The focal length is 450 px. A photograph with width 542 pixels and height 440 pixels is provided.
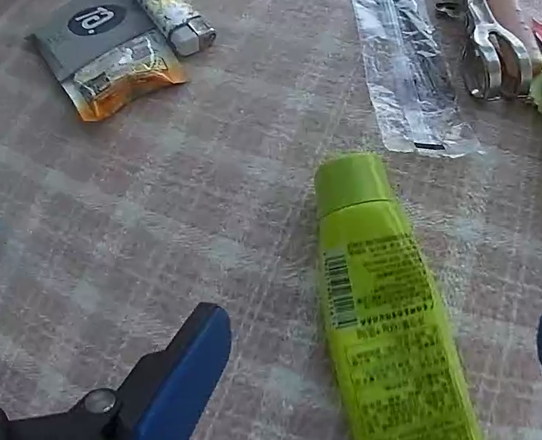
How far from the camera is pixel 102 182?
0.198 m

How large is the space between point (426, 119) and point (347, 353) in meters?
0.114

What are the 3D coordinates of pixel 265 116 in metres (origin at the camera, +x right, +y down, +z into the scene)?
(-0.003, -0.047, 0.204)

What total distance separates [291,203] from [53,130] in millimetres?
133

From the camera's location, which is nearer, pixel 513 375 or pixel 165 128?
pixel 513 375

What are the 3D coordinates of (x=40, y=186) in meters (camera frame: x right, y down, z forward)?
(-0.115, -0.014, 0.201)

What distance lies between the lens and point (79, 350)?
16.7 centimetres

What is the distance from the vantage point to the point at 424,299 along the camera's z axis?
0.148 metres

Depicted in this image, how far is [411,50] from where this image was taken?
0.214 m

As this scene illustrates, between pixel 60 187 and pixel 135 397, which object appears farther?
pixel 60 187

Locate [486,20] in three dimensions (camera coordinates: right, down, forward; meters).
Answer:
(0.105, -0.102, 0.192)

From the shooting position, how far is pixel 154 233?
185mm

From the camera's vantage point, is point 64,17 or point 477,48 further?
point 64,17

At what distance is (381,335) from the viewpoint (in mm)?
147

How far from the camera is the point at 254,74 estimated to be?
21.6 centimetres

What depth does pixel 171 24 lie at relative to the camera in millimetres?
226

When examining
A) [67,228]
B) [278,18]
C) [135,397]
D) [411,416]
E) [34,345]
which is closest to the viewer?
[135,397]

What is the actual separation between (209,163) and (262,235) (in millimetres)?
42

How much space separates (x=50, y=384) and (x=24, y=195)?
9.0 cm

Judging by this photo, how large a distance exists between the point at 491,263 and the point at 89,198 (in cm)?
17.6

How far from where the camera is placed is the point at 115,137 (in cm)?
20.8

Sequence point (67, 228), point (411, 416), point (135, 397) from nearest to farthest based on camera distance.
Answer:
1. point (135, 397)
2. point (411, 416)
3. point (67, 228)

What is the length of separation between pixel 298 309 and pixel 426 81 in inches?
5.00
